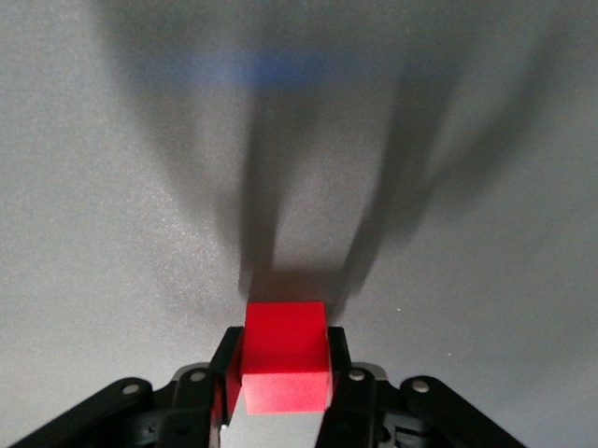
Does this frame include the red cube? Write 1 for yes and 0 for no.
1

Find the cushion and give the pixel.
Cushion not found.

